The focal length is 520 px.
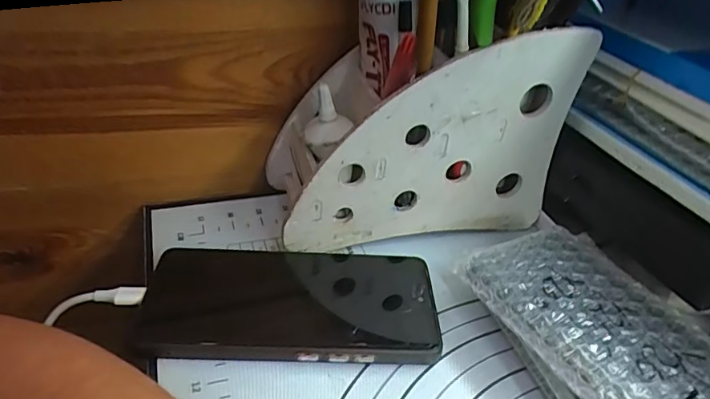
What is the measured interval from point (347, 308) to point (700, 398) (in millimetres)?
222

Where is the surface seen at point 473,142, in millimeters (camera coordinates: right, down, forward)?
(73, -35, 322)

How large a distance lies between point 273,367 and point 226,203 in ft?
0.459

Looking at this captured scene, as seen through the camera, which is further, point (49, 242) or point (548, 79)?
point (49, 242)

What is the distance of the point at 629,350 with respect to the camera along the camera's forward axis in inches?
9.32

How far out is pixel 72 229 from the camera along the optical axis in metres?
0.364

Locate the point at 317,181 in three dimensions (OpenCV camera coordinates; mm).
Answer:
(-22, -11, 308)

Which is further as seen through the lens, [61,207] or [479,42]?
[61,207]

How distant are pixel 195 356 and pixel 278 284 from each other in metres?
0.193

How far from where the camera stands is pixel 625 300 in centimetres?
26.3

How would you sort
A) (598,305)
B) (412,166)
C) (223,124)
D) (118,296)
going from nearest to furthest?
(598,305) < (118,296) < (412,166) < (223,124)

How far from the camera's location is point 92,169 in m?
0.341

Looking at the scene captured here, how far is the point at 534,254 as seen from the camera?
29.1 centimetres

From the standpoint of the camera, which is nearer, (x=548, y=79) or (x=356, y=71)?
(x=548, y=79)

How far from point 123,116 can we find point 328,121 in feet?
0.429

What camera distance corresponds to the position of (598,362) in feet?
0.759

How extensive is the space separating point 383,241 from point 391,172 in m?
0.055

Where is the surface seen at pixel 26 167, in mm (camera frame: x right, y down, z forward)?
(-205, -20, 326)

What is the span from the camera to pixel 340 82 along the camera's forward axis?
35.1cm

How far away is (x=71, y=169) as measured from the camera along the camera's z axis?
336 millimetres

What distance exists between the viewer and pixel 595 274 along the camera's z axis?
0.277 m

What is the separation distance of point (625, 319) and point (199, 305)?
336 millimetres

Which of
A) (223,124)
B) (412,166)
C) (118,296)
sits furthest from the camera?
(223,124)
